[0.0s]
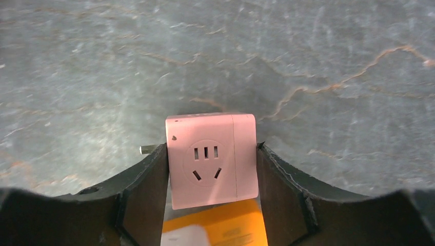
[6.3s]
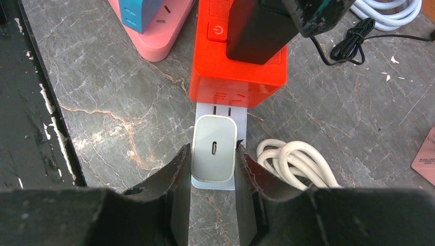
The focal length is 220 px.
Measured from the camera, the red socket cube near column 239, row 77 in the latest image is 13.0 centimeters away.
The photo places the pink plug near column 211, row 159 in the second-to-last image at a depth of 14.1 centimeters.
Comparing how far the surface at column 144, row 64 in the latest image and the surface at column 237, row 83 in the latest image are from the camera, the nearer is the surface at column 237, row 83 in the latest image.
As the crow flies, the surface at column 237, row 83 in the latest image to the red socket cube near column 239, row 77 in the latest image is 0.6 centimeters.
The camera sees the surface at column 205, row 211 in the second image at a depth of 19.9 centimeters.
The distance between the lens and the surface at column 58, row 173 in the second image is 18.8 centimeters.
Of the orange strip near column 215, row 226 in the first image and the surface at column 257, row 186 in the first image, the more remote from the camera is the orange strip near column 215, row 226 in the first image.
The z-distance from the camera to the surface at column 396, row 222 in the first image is 3.7 centimeters.
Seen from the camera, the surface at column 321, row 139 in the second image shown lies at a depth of 22.6 centimeters.
